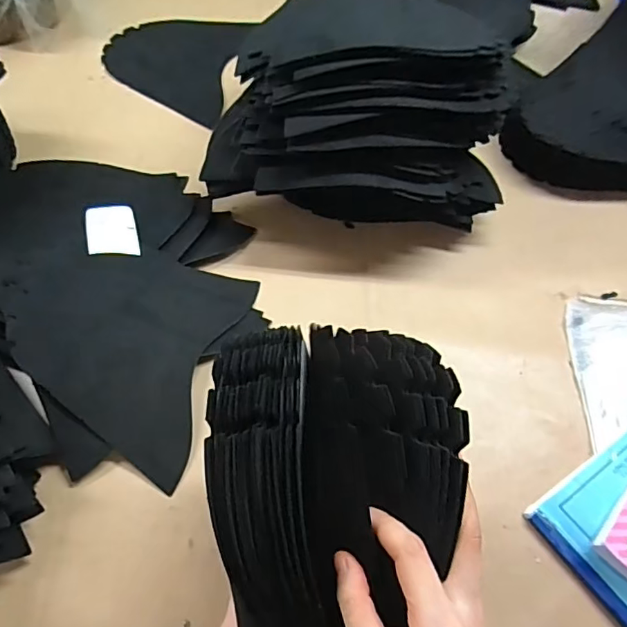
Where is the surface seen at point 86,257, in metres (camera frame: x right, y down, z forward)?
(-0.246, -0.060, 0.555)

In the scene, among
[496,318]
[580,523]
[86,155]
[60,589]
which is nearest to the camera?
[60,589]

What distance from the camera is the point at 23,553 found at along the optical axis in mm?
422

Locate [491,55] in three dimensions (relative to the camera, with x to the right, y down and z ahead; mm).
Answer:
(168, -245, 542)

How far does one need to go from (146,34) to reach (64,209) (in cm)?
39.4

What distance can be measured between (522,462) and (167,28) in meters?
0.789

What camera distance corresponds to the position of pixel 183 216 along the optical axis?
623 millimetres

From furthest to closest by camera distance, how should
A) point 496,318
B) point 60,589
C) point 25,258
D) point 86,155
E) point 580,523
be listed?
point 86,155
point 496,318
point 25,258
point 580,523
point 60,589

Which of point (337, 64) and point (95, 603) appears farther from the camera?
point (337, 64)

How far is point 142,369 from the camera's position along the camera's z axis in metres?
0.504

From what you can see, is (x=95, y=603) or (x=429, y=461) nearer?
(x=429, y=461)

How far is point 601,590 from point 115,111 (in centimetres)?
80.5

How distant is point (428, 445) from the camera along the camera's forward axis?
0.295m

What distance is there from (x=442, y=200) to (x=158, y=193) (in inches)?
12.71

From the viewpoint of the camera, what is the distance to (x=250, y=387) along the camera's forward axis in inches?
11.71

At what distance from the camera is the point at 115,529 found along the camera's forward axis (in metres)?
0.462

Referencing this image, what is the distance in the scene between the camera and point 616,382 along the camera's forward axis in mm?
587

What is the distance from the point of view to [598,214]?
0.699 metres

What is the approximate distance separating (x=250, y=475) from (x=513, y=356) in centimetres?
40.8

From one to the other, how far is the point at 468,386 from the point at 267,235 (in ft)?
0.966

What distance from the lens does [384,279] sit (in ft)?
2.070

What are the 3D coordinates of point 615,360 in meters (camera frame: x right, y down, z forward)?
(0.327, 0.054, 0.599)
